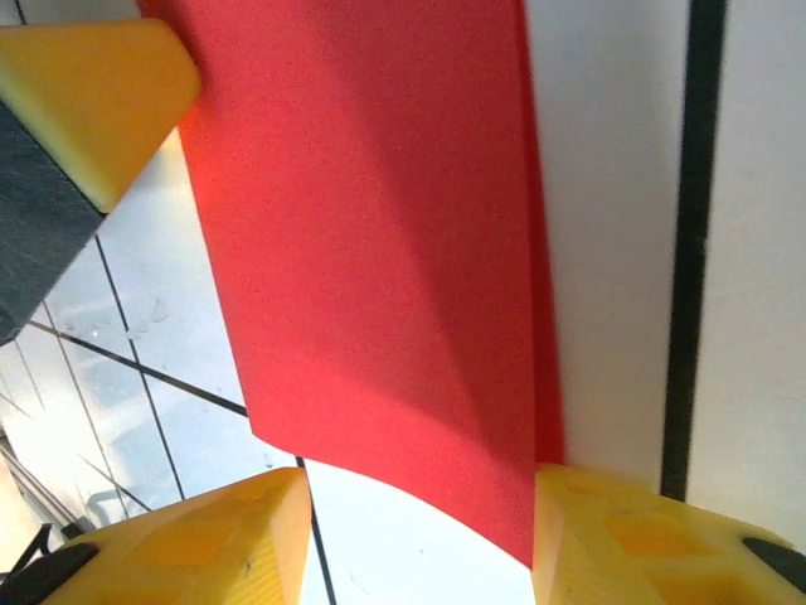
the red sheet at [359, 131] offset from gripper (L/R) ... 1 cm left
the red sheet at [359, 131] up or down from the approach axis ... up
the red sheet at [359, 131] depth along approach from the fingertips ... 3 cm
